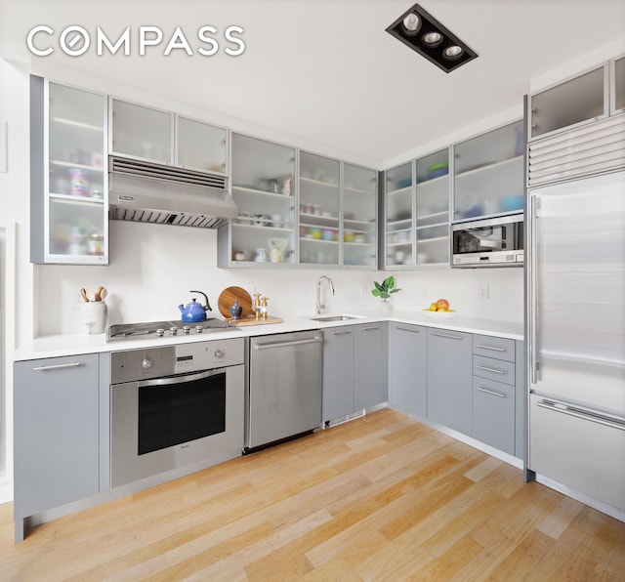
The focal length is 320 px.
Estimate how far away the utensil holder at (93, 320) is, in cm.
208.6
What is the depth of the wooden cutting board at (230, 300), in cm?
279.1
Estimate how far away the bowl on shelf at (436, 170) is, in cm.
291.0
